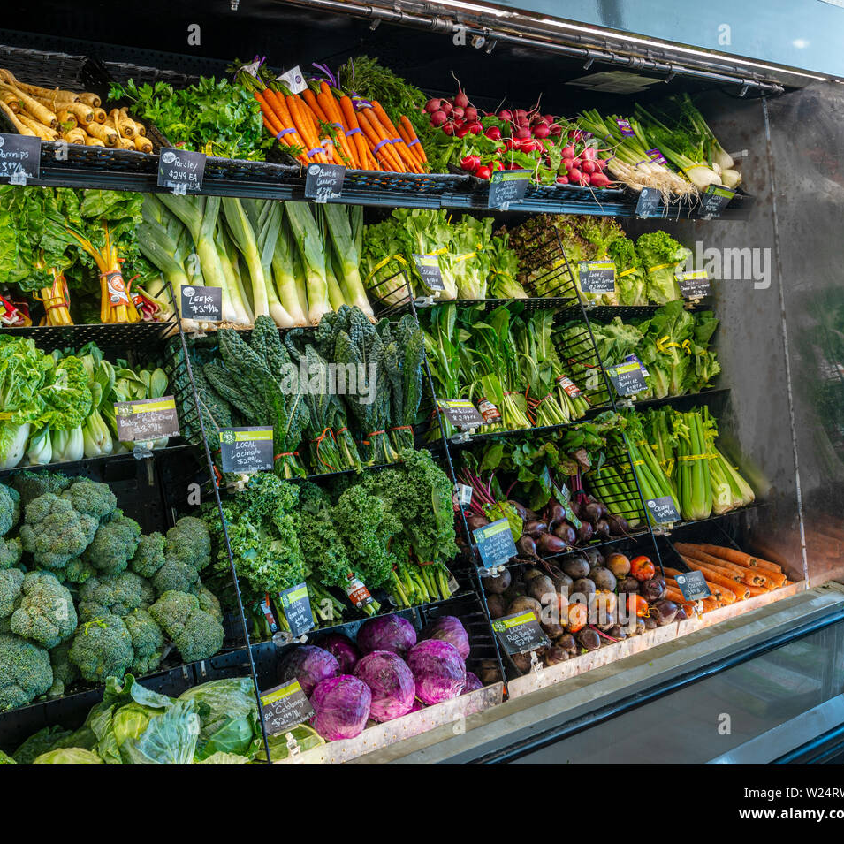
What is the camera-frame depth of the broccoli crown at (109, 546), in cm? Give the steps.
Edge pixels: (131, 518), (97, 570)
True size parallel to the image plane: about 18.4 cm
Size in pixels = sqrt((131 - 97)^2 + (570 - 518)^2) = 62 px
Focal length: about 760 px
Depth = focal length * true size / size in pixels = 760 * 18.4 / 62 = 225.5 cm
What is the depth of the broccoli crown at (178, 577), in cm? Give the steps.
Edge pixels: (152, 578), (199, 578)
True size parallel to the image plane: about 14.7 cm
Size in pixels = 199 - 152 = 47 px
Depth = focal length * true size / size in pixels = 760 * 14.7 / 47 = 237.7 cm
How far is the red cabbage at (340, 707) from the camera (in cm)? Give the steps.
Edge pixels: (340, 674), (340, 740)
True size parallel to the image plane: about 21.3 cm
Size in pixels = 740 - 674 = 66 px
Depth = focal length * true size / size in pixels = 760 * 21.3 / 66 = 245.3 cm
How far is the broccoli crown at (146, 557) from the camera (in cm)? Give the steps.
Edge pixels: (150, 533), (149, 578)
True size parallel to the image plane: about 13.9 cm
Size in pixels = sqrt((150 - 149)^2 + (578 - 533)^2) = 45 px
Depth = focal length * true size / size in pixels = 760 * 13.9 / 45 = 234.8 cm
